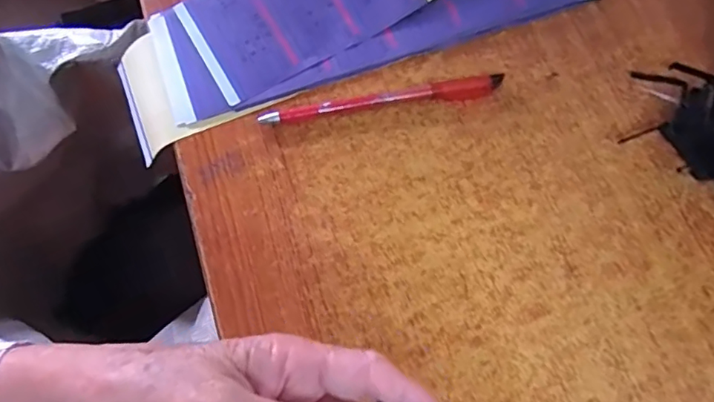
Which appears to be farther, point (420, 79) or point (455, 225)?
point (420, 79)

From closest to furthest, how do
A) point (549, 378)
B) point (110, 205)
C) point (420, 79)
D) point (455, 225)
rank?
point (549, 378), point (455, 225), point (420, 79), point (110, 205)

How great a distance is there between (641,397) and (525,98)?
0.210 metres

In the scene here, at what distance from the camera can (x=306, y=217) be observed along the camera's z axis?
1.187ft

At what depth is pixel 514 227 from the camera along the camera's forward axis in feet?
1.178

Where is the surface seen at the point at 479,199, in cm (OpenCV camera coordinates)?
(8.3, -0.1, 36.6)

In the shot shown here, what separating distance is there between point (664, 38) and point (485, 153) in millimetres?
167

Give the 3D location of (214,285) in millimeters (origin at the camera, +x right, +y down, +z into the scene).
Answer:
(-92, 55, 348)

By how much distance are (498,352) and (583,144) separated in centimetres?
15.8

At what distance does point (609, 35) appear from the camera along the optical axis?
1.334ft

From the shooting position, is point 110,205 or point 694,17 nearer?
point 694,17

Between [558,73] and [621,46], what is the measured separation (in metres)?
0.053

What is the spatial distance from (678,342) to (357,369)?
0.223 m

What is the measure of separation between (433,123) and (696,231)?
188mm

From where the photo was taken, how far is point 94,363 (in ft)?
0.730

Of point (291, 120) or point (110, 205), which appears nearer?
point (291, 120)

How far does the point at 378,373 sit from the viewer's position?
0.233m

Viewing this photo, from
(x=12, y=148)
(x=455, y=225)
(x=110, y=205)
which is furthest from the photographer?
(x=110, y=205)

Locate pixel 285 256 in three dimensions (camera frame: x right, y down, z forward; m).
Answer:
(-0.047, 0.037, 0.352)

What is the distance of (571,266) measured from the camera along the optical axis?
0.350 meters

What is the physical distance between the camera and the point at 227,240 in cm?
35.6

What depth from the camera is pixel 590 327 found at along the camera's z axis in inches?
13.25

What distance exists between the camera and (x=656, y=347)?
0.333m
